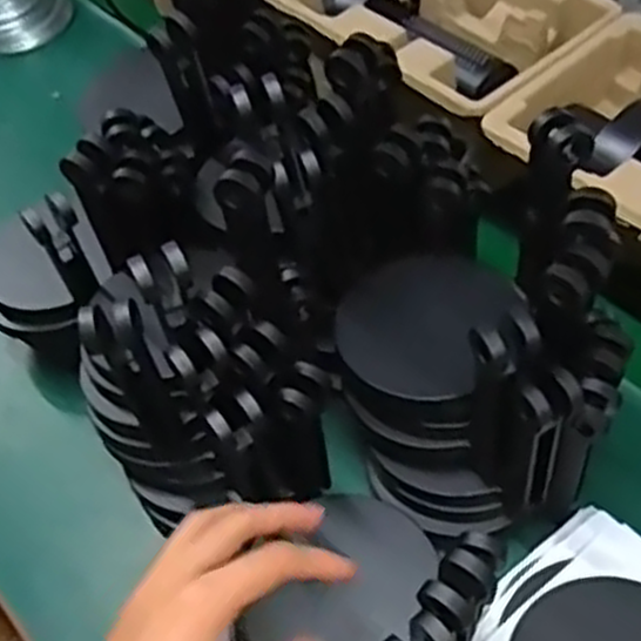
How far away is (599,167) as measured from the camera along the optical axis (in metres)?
0.52

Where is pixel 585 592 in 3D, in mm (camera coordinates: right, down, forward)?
(125, 128, 425)

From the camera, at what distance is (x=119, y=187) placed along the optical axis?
0.50 m

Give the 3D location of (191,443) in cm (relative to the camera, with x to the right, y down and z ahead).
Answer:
(-6.7, 6.4, 47.1)

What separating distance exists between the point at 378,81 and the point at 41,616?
0.35m

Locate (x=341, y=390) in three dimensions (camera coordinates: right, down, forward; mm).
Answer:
(11, 39, 503)

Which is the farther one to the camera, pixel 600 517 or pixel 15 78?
pixel 15 78

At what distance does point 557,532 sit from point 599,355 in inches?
4.10

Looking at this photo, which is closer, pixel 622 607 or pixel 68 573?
pixel 622 607

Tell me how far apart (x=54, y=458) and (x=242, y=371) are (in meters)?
0.20

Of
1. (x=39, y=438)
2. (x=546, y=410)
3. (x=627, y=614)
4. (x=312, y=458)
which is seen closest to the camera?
(x=546, y=410)

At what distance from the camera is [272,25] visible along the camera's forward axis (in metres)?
0.57

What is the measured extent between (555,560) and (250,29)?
35.4 centimetres

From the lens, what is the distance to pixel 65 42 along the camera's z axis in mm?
816

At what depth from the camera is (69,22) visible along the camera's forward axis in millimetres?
824

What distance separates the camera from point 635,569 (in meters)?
0.43

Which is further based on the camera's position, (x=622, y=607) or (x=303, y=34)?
(x=303, y=34)

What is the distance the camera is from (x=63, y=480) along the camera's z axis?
54.7cm

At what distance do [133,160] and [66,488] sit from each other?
0.20 m

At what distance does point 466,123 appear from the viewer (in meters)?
0.55

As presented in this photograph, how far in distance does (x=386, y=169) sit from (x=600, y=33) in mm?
212

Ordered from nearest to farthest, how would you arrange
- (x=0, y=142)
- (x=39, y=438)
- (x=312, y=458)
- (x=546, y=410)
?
(x=546, y=410), (x=312, y=458), (x=39, y=438), (x=0, y=142)

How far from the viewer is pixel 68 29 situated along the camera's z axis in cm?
81.7
